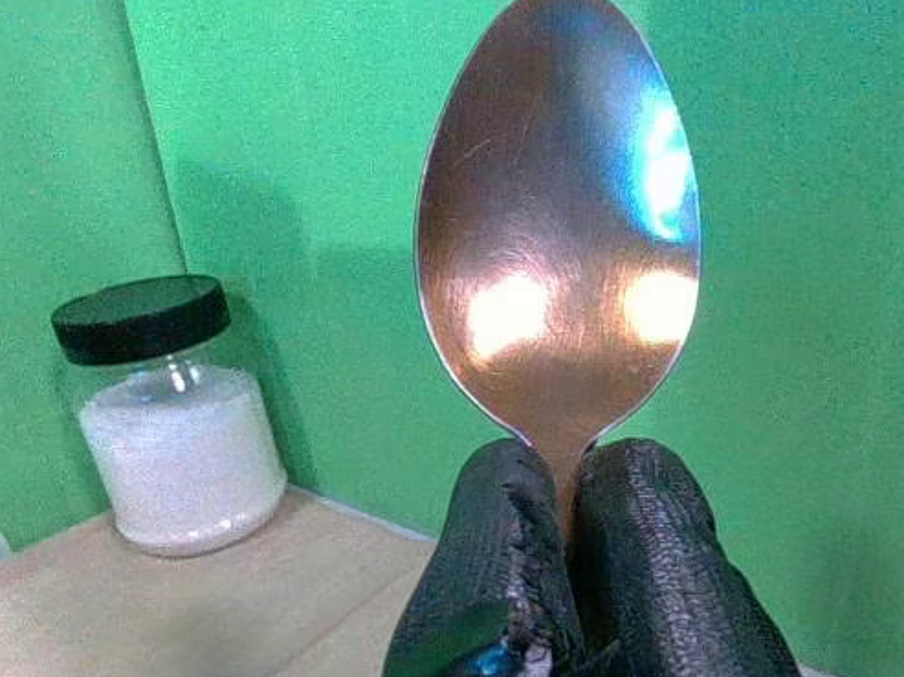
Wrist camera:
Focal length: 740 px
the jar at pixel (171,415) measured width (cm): 10
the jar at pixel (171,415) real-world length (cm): 17
